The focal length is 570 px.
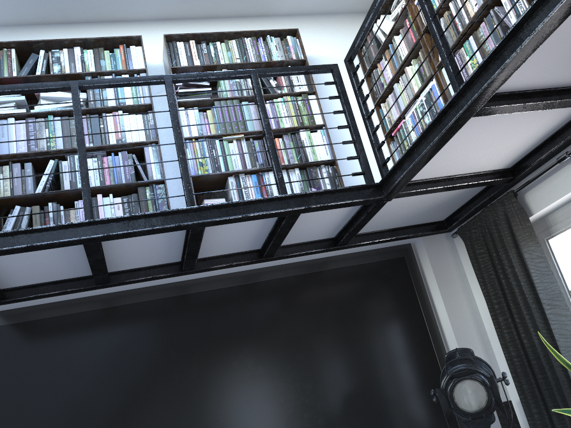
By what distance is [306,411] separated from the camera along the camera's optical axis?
12.1ft

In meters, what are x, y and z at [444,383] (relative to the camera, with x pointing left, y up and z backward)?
(-0.84, -0.89, -3.02)

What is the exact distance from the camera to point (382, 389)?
384 centimetres

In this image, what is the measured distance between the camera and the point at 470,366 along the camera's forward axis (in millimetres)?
2999

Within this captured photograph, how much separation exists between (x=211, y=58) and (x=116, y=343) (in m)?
2.09

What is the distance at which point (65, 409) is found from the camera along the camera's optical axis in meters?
3.38

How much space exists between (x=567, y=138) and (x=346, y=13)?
254cm

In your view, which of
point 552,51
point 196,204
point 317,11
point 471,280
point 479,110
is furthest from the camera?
point 317,11

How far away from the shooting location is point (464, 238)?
3984 mm

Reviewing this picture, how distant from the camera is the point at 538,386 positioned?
3438mm

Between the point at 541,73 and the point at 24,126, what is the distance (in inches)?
118

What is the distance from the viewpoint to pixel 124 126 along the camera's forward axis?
3724mm

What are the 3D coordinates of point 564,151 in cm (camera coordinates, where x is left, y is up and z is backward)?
(-153, 34, -311)

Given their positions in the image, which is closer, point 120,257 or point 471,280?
point 120,257

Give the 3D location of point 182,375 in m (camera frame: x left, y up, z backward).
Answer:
(0.65, -1.02, -3.59)

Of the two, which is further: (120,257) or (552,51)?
(120,257)

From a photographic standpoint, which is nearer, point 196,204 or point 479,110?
point 479,110

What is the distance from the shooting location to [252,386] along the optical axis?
366 centimetres

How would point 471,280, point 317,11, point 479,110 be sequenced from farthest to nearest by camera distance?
point 317,11 > point 471,280 > point 479,110

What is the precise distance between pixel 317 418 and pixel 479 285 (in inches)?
57.7

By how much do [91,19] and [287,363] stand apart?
2.93 m

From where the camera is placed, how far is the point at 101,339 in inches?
140

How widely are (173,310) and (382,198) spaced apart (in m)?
1.57
